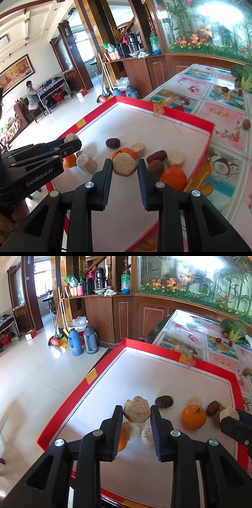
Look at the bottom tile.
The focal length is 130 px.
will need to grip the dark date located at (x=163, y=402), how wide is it 1.8 centimetres
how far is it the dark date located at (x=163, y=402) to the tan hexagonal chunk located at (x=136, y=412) 7.5 centimetres
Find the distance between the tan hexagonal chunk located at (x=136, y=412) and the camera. 11.0 centimetres
